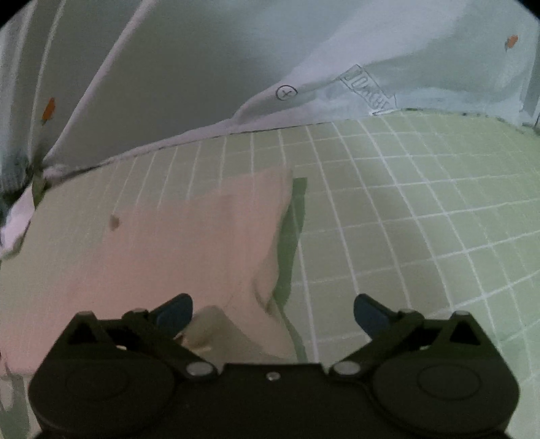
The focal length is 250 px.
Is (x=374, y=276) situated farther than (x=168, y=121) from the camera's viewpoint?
No

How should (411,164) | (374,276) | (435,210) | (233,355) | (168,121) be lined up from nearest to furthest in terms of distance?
1. (233,355)
2. (374,276)
3. (435,210)
4. (411,164)
5. (168,121)

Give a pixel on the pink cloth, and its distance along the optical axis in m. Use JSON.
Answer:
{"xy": [176, 257], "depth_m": 0.230}

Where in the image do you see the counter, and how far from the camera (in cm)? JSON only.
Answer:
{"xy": [422, 209], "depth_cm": 22.6}

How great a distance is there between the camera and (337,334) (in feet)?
0.537

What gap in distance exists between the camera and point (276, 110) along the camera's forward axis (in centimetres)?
30.5

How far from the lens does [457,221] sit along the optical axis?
0.210 m

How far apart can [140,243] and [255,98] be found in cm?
22.8

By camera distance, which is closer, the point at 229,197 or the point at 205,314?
the point at 205,314

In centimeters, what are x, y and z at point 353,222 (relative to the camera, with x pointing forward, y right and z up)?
(22.7, 7.3, 1.2)

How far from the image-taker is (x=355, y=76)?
26.2 cm

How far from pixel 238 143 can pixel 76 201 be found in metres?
0.302

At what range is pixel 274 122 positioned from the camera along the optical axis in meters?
0.316

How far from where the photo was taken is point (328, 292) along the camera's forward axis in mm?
186

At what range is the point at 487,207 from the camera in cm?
21.4

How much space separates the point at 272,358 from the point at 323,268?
8.2cm

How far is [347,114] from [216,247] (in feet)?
0.805

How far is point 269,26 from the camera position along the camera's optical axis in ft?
0.697

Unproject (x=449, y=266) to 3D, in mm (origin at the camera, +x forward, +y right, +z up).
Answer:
(183, 155, -28)
